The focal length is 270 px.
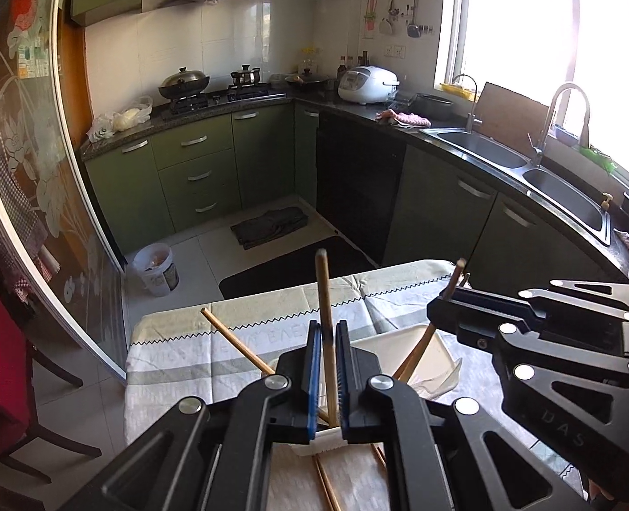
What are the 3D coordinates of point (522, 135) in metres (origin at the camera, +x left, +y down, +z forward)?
(-0.920, -0.551, 0.875)

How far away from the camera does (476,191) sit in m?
0.74

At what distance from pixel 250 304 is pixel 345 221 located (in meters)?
1.16

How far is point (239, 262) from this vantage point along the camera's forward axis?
1.54 m

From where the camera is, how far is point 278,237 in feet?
5.54

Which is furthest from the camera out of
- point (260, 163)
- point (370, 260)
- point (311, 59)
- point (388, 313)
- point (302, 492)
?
point (311, 59)

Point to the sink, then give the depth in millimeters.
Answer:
(485, 143), 978 millimeters

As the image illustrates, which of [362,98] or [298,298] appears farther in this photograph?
[362,98]

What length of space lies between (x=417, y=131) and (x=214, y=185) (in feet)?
3.88

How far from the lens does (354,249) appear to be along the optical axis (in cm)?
157.5

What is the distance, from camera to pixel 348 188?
53.90 inches

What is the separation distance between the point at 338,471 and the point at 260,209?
179.4 cm

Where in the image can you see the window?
[552, 38]

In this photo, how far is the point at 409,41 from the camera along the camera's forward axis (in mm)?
1181

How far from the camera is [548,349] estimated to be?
70 millimetres

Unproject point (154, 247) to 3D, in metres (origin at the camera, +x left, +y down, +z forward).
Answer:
(0.899, -0.051, 1.354)

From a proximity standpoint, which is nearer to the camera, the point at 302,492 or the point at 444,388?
the point at 444,388

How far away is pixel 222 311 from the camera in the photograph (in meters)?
0.41

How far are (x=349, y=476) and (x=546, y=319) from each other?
269 millimetres
